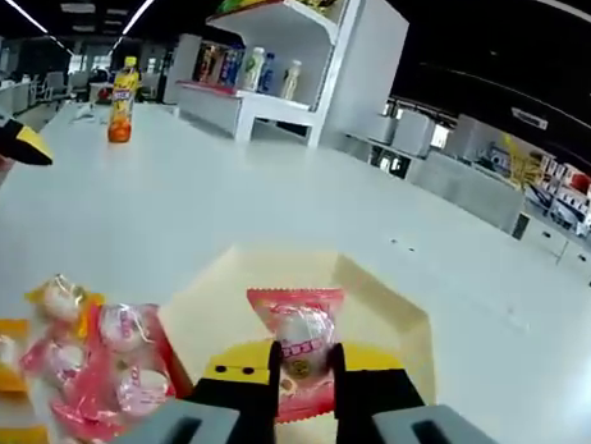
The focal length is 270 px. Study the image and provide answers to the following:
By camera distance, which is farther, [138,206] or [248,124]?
[248,124]

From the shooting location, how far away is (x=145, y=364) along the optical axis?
0.124 m

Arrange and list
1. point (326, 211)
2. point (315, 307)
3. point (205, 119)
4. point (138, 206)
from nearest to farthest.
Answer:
point (315, 307), point (138, 206), point (326, 211), point (205, 119)

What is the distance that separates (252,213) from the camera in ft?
1.305

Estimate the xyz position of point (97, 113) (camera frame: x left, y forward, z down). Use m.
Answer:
(0.857, 0.858, -0.453)

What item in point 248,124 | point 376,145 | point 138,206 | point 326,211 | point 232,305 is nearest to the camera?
point 232,305

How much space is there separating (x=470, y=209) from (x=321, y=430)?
987 mm

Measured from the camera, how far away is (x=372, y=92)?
279.9 centimetres

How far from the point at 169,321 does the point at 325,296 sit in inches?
4.00

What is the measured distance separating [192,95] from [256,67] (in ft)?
1.286

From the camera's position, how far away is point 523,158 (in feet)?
14.217

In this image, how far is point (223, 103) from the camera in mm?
873

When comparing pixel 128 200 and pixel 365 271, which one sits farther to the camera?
pixel 128 200

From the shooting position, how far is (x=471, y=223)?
2.312ft

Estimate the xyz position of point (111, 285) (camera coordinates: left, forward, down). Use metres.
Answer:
(0.162, 0.193, 0.058)

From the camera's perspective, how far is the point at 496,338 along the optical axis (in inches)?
9.43

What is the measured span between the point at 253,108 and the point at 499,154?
19.600ft

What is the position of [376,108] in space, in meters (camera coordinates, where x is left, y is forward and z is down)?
(-0.978, 2.958, -1.379)

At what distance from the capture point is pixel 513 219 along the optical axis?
73.4cm

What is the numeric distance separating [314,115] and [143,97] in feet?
19.109

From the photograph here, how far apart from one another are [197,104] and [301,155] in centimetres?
55.7

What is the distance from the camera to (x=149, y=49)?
4.589m

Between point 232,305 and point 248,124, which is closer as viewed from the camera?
point 232,305
